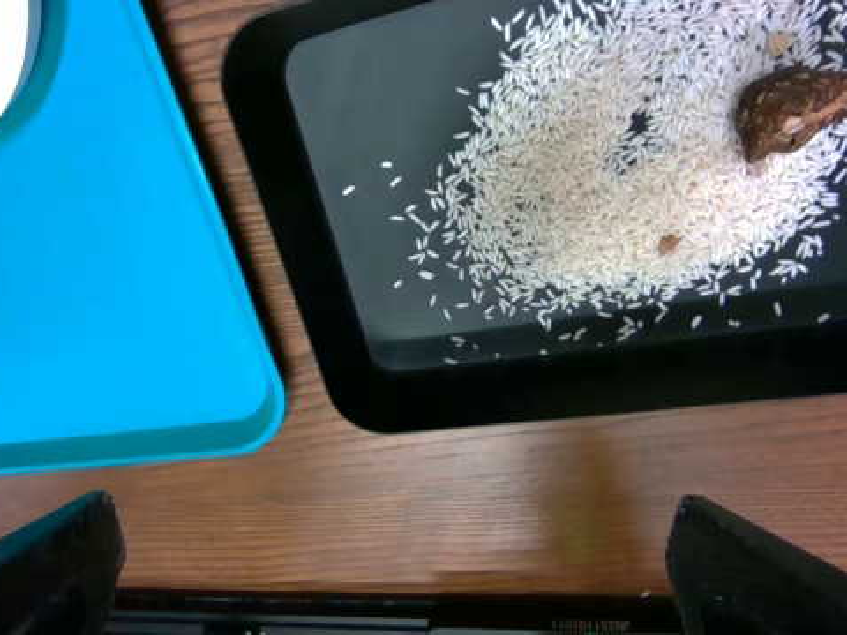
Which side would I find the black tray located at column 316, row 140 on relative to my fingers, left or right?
left

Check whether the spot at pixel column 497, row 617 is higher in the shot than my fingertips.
no

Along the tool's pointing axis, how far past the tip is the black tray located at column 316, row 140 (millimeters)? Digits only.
193

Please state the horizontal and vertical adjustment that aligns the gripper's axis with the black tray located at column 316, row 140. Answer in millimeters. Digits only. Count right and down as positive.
-35, -36

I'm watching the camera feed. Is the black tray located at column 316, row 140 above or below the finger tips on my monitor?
above

